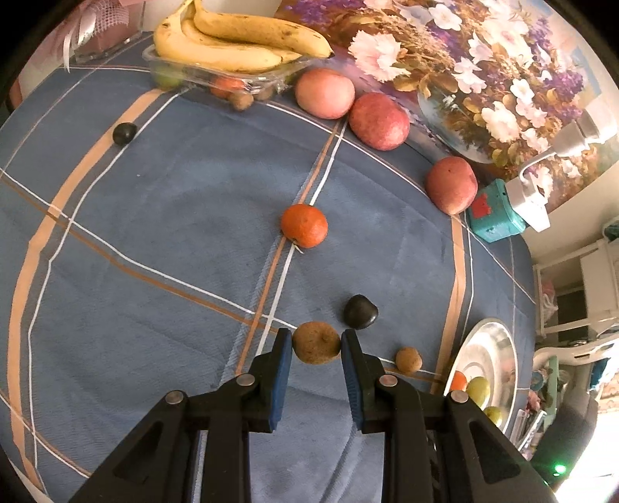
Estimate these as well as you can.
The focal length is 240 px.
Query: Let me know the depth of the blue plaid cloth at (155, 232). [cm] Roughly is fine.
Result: 16 cm
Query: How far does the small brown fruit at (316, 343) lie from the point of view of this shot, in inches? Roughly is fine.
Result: 5 in
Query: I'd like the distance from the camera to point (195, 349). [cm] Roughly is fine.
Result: 15 cm
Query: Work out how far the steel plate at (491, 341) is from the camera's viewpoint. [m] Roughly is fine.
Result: 0.27 m
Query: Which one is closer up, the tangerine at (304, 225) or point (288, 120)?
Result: The tangerine at (304, 225)
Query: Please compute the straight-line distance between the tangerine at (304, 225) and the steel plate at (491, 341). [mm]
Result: 322 mm
